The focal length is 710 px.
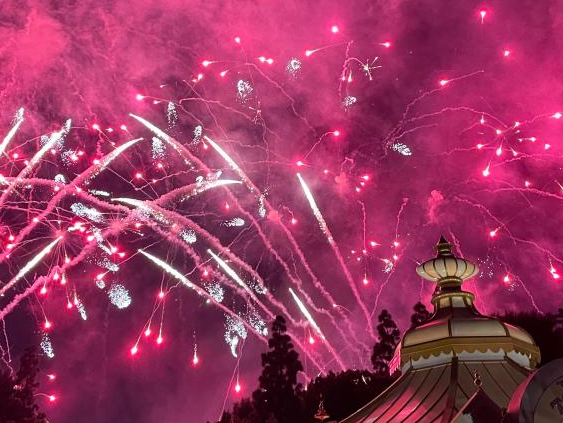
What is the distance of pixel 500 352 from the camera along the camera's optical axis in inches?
900

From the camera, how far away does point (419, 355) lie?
23.7 meters

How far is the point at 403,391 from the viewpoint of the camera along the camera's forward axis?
23.2 m

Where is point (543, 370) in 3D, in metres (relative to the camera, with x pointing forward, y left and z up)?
(18.63, -6.60, -4.00)

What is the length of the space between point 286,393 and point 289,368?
6.19 feet

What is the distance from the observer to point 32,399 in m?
45.5

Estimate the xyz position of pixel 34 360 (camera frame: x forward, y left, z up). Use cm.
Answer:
(5248, 1827, -1099)

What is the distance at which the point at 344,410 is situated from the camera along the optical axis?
164ft

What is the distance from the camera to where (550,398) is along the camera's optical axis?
18332mm

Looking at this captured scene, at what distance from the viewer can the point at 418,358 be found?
23.7m

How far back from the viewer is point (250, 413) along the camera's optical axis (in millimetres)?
57508

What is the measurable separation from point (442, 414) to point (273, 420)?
107 feet

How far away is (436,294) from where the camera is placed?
83.0 feet

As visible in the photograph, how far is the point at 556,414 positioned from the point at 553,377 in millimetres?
890

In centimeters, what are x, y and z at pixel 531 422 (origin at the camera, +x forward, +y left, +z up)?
(1801, -607, -512)

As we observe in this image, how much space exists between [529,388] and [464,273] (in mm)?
7678

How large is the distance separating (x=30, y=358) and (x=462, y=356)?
127 feet
